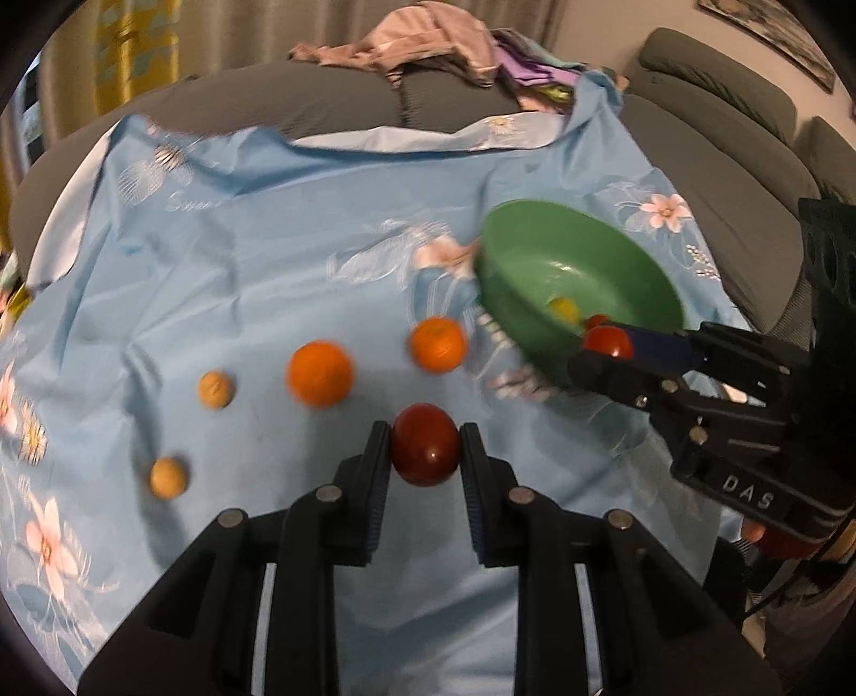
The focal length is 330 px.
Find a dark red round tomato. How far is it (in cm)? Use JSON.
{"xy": [426, 445], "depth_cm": 10.4}
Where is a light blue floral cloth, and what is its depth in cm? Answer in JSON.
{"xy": [268, 257], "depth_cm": 29.2}
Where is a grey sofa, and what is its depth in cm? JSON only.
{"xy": [332, 91], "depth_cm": 39.5}
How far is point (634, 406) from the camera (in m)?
0.108
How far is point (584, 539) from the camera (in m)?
0.063
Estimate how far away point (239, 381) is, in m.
0.217
